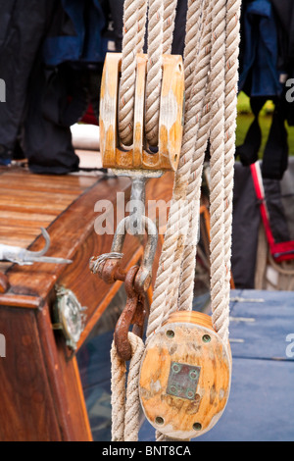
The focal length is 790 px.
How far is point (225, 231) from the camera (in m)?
1.12
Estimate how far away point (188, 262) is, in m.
1.19
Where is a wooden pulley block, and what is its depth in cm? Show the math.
Location: (185, 377)
Edges: (179, 438), (192, 312)
Span in pixels = √((192 - 179)² + (438 - 312)²) = 127 px
Physical span ≈ 17.5 cm
Distance from the camera = focal length · physical span / span in pixels = 790 · 17.5 / 127 = 108.9 cm
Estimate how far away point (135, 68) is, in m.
1.04
